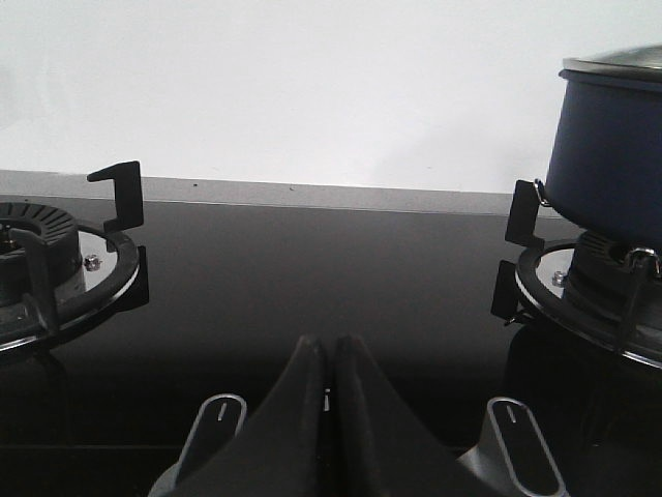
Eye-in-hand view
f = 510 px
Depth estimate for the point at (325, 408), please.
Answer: The camera is 10.0 centimetres from the point at (325, 408).
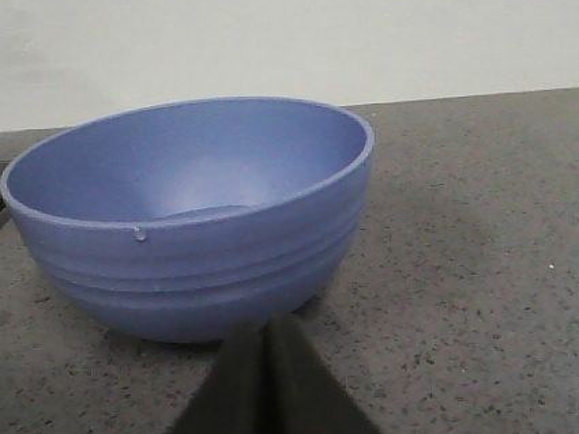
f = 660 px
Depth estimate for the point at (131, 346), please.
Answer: The camera is 27.4 centimetres from the point at (131, 346).
